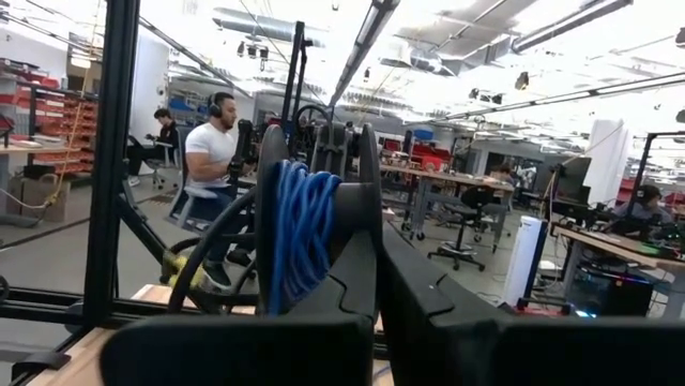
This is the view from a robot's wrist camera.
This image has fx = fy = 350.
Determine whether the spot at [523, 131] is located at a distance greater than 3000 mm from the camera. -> yes
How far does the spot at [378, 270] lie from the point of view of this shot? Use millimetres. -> roughly 87 mm
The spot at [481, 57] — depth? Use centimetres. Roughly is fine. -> roughly 486 cm
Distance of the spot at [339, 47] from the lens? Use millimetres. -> roughly 4892 mm
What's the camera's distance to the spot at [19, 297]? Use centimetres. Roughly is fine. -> roughly 63 cm
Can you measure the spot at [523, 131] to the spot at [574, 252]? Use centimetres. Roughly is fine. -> roughly 237 cm
